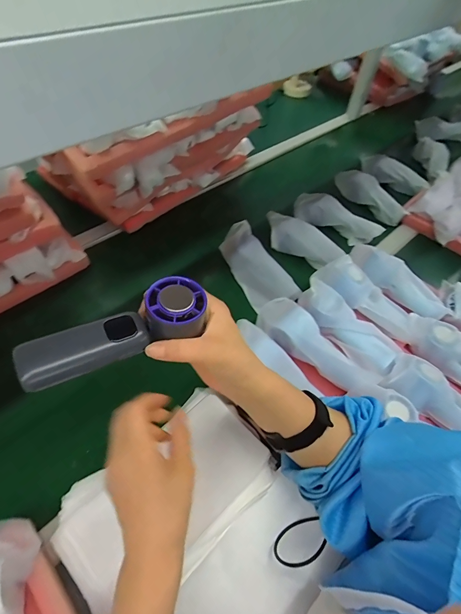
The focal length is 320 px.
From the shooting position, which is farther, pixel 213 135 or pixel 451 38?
pixel 451 38

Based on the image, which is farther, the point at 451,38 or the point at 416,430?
the point at 451,38

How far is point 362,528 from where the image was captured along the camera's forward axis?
1.012ft

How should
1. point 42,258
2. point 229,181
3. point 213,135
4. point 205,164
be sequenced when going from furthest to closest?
point 229,181 > point 205,164 > point 213,135 > point 42,258

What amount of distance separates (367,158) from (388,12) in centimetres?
29.6

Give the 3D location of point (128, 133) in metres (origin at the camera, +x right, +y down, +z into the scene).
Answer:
(-0.172, -0.293, 0.539)

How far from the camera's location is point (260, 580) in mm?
348

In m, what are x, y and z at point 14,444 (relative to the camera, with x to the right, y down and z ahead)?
(-0.403, 0.256, 0.596)

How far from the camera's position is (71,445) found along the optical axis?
645 mm

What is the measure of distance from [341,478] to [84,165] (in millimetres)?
579

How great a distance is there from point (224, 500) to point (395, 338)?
0.363 meters

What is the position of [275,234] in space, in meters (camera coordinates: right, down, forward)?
(0.096, -0.152, 0.675)

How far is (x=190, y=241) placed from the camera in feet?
3.451

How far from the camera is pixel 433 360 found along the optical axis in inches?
19.73

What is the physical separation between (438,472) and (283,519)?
0.216 metres

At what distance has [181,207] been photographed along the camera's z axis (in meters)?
0.964

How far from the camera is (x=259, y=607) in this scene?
0.334 m

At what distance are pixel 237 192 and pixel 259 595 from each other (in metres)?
0.885

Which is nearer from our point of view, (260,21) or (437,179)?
(437,179)

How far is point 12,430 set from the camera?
1.981 ft

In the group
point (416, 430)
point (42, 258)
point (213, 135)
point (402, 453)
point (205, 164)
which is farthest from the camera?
point (205, 164)

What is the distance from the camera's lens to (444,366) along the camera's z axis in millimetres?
492

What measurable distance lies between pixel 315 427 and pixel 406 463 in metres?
0.096
